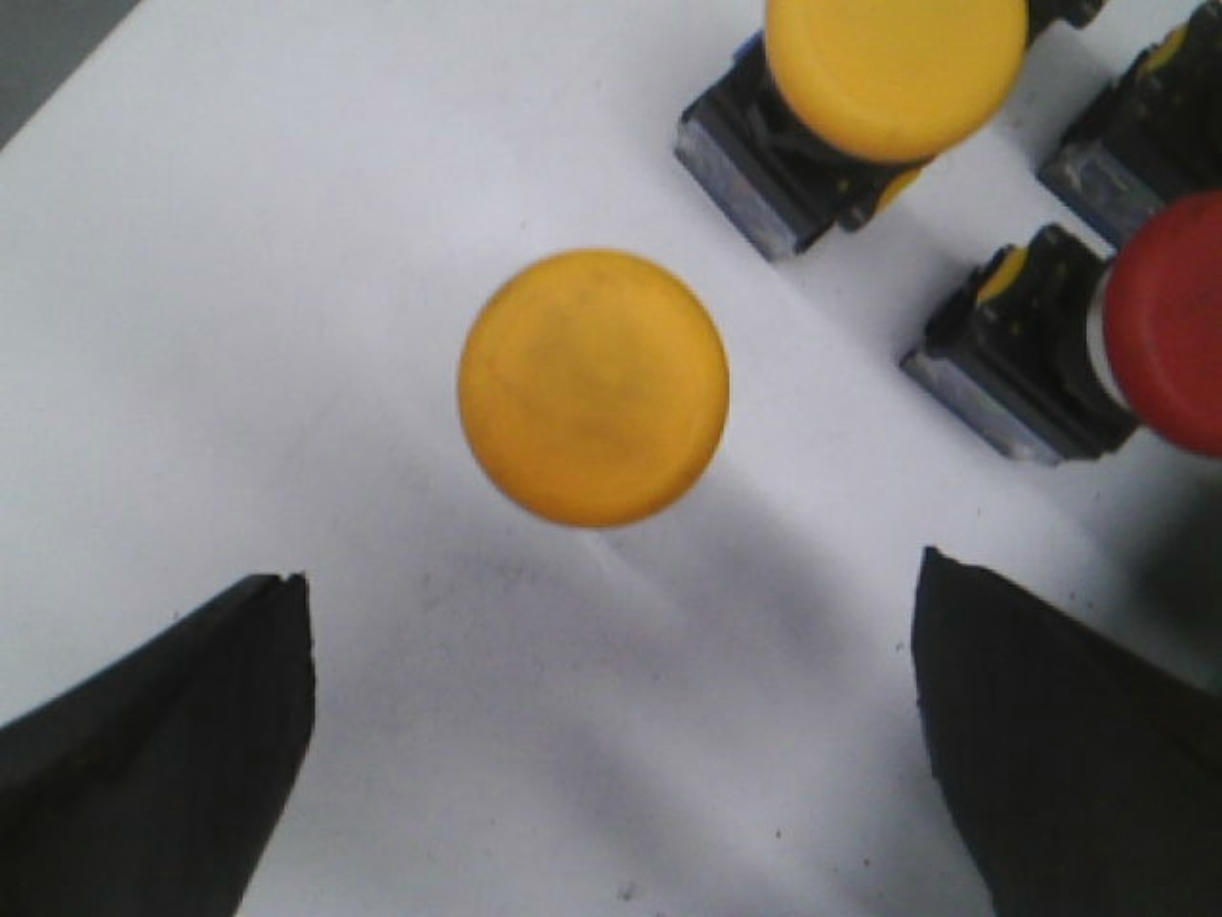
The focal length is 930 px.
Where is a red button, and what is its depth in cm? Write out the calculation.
Position in the image: (1165, 287)
Endpoints: (1162, 213), (1162, 434)
Size in pixels = 434 - 213 = 221 px
Real size ≈ 3.2 cm
Distance from the camera = focal length × real size / size in pixels = 930 × 3.2 / 221 = 13.5 cm
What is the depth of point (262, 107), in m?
0.20
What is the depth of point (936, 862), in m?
0.21
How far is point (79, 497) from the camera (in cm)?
19.5
